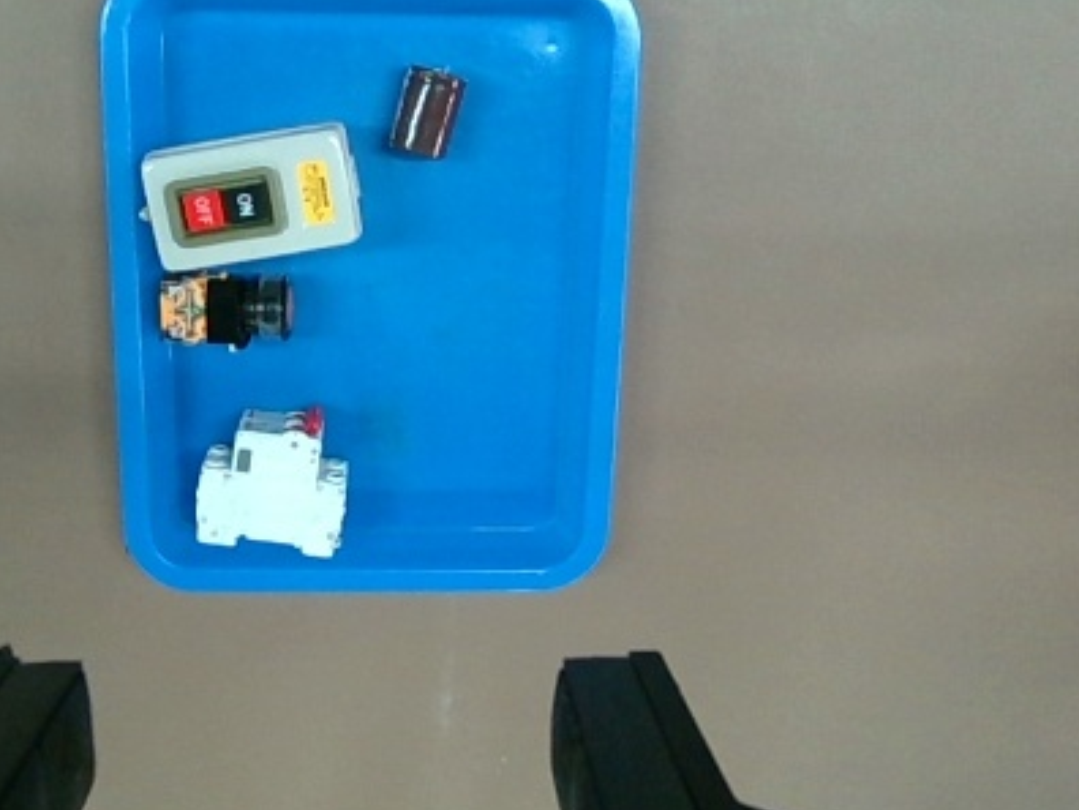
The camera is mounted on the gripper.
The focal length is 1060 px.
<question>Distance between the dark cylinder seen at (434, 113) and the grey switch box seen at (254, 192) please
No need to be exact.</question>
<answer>4 in.</answer>
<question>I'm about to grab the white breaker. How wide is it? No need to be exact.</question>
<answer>3 in.</answer>
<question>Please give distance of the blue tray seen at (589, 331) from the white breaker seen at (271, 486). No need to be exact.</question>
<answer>7 in.</answer>
